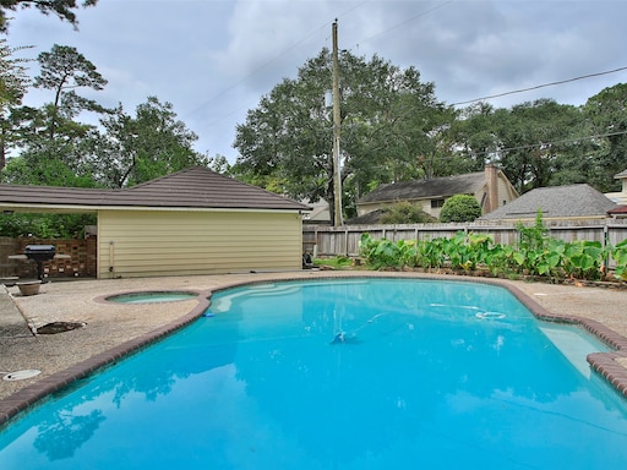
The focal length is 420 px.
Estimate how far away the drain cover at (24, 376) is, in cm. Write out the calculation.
Endpoints: (2, 378), (41, 371)
Physical size ~ 35.2 cm
Size in the image = sqrt((41 - 2)**2 + (378 - 371)**2) = 40 px
Depth = focal length * physical size / size in the image = 420 * 35.2 / 40 = 369.6 cm
